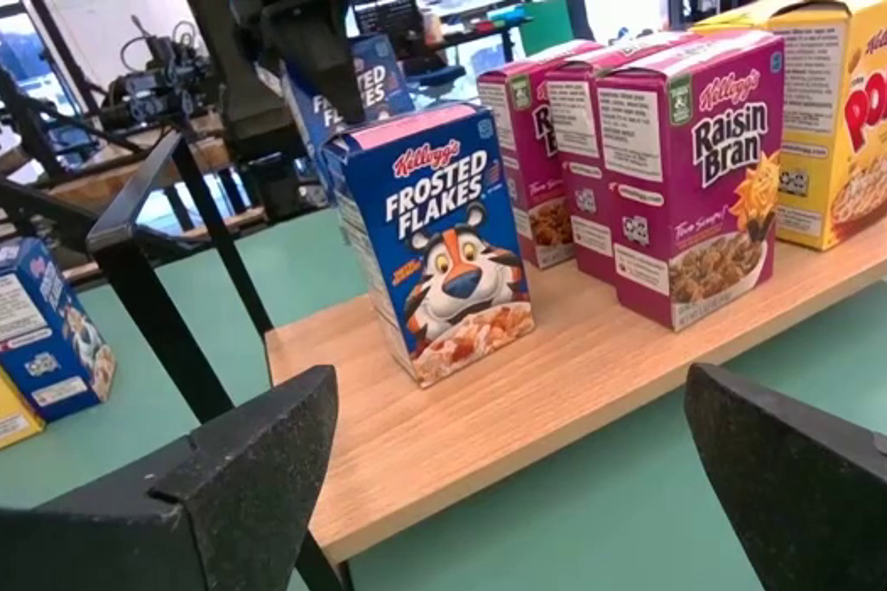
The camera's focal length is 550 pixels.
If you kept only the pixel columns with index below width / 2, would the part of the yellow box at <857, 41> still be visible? No.
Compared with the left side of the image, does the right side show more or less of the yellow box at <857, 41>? More.
